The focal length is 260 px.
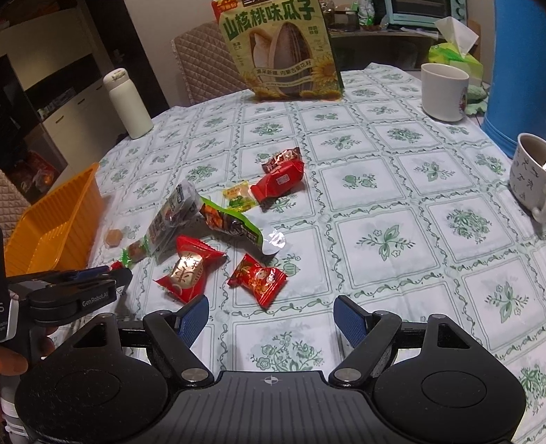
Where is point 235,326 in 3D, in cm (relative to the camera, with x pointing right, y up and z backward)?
(-3.1, -8.6, -20.1)

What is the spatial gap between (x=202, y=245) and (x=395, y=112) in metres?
0.365

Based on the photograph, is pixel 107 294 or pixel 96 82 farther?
pixel 96 82

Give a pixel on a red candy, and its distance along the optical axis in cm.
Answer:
[259,280], 20.9 cm

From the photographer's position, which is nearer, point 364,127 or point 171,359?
point 171,359

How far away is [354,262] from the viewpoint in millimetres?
217

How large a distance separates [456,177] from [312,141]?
0.662 feet

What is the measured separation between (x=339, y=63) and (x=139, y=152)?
3.794ft

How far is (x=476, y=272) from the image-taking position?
6.94 inches

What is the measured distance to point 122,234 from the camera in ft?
1.046

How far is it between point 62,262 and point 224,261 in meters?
0.207

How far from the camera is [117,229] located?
1.084 feet

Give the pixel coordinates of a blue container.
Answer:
(518, 65)

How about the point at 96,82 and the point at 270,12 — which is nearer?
the point at 270,12

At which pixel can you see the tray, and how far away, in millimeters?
(58, 226), 394 millimeters

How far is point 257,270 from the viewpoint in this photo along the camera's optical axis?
213 millimetres

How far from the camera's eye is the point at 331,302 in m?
0.198

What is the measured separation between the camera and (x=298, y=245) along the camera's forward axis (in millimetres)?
243

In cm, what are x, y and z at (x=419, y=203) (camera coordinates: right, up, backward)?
(15.4, 2.1, -24.3)

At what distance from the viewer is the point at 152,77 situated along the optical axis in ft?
8.102
